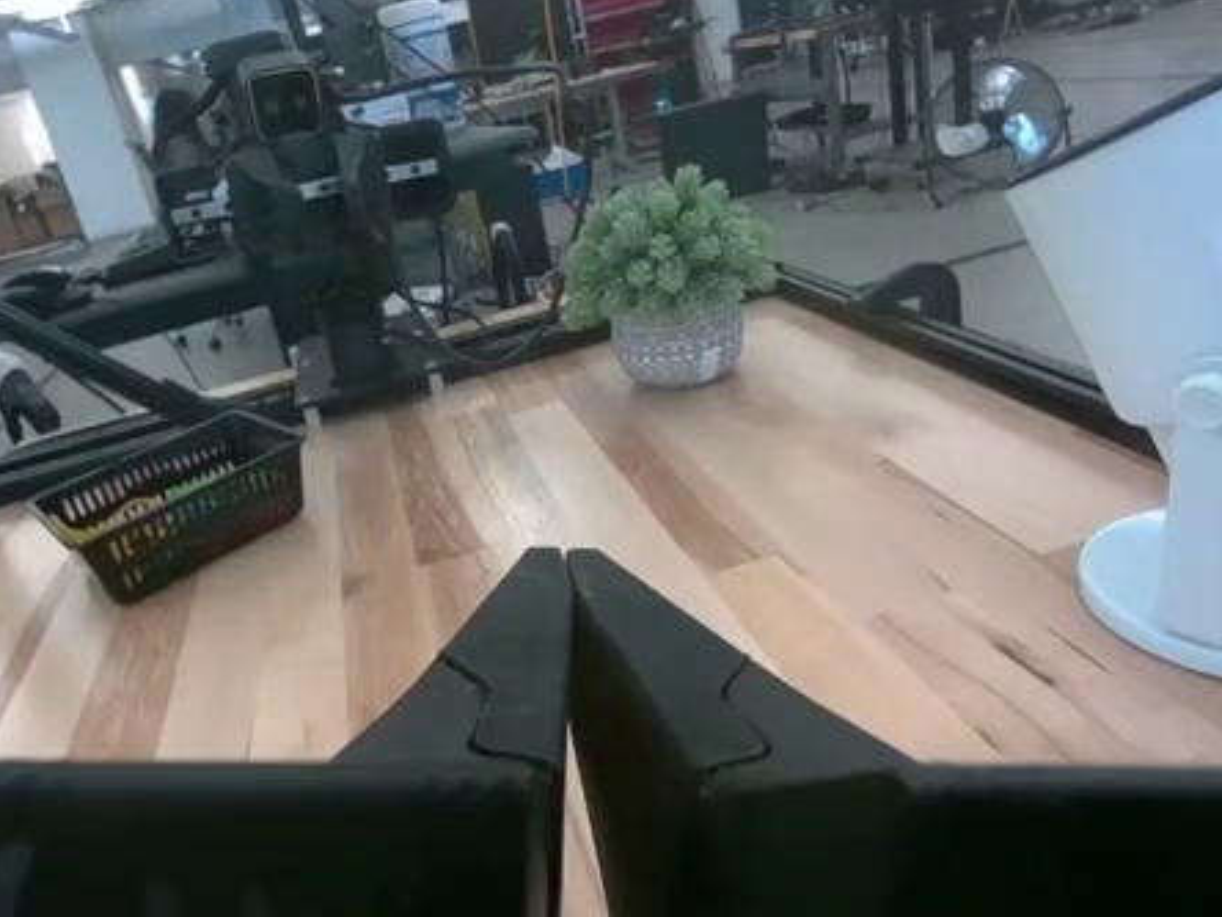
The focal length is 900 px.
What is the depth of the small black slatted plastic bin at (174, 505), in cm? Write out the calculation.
Actual span ~ 14.3 cm
Opposite edges: (81, 552), (300, 443)
Span in the image = sqrt((300 - 81)**2 + (552 - 443)**2) = 245 px
Distance from the camera = focal length * actual span / span in the image = 900 * 14.3 / 245 = 52.5 cm
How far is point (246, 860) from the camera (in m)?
0.036
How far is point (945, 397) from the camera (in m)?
0.537
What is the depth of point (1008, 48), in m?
3.687
